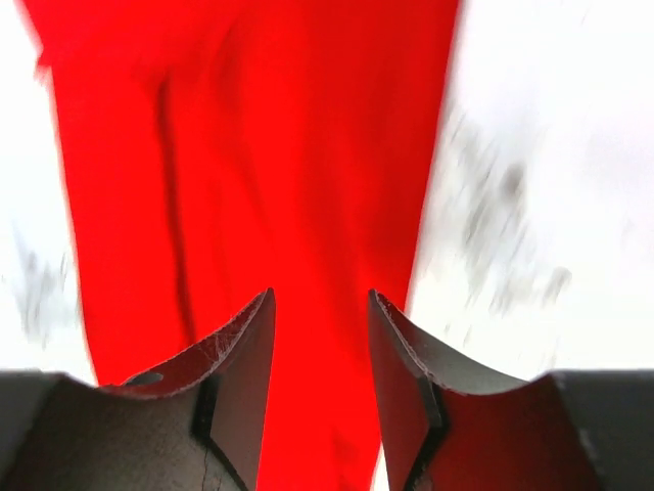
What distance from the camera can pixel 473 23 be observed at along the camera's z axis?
0.149m

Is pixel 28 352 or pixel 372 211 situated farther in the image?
pixel 28 352

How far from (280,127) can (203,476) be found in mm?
158

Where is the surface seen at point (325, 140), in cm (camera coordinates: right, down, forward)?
(0.0, -4.9, 18.4)

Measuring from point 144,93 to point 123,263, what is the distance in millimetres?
112

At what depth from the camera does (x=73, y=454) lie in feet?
0.121

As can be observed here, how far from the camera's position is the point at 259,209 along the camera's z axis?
8.22 inches

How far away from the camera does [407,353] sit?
8.8cm

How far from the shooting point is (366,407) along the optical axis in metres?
0.205

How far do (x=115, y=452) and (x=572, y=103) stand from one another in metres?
0.166

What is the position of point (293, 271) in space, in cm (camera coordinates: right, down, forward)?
(-1.6, 1.3, 20.8)

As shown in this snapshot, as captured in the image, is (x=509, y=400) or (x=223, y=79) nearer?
(x=509, y=400)

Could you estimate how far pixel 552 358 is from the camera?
0.543 feet

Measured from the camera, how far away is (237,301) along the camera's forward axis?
0.232m

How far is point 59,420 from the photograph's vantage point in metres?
0.035

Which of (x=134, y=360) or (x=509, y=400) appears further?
(x=134, y=360)

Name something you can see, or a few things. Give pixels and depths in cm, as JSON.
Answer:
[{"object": "red cloth", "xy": [255, 153], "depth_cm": 20.2}]

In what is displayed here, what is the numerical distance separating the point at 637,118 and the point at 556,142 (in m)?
0.024
